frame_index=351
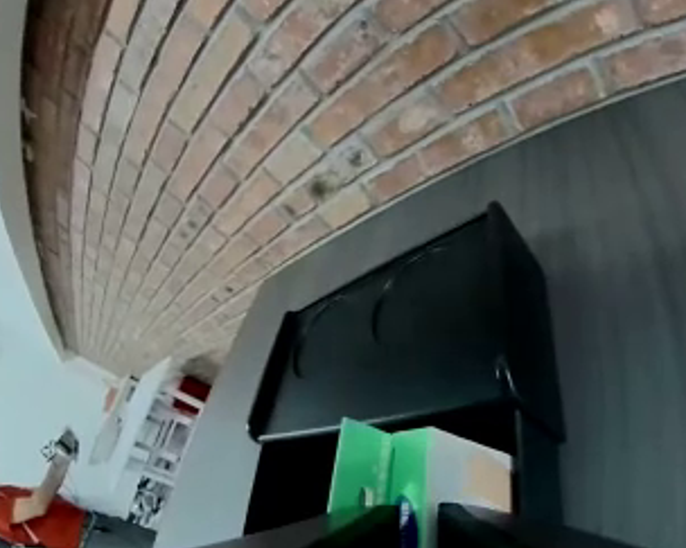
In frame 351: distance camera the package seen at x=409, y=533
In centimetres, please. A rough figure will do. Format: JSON {"answer_cm": 9}
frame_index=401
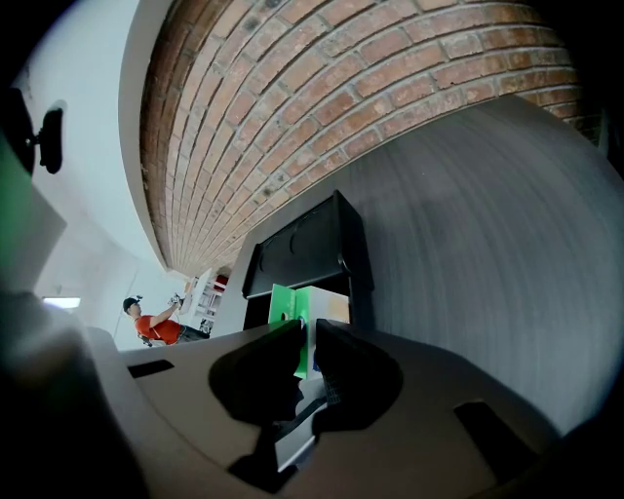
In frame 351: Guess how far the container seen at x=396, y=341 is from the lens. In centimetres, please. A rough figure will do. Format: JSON {"answer_cm": 22}
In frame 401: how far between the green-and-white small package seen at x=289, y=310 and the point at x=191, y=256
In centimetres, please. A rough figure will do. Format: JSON {"answer_cm": 198}
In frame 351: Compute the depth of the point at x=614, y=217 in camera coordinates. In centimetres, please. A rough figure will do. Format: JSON {"answer_cm": 22}
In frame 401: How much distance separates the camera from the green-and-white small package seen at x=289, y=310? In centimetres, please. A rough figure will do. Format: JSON {"answer_cm": 12}
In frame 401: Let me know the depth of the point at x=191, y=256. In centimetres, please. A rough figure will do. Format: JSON {"answer_cm": 152}
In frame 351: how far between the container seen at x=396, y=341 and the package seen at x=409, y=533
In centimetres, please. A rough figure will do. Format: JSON {"answer_cm": 14}
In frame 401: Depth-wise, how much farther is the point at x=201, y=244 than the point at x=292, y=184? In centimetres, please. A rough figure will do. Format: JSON {"answer_cm": 61}
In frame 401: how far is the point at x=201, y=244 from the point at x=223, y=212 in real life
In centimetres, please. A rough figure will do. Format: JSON {"answer_cm": 66}
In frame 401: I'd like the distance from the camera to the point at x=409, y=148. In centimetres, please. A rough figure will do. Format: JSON {"answer_cm": 25}
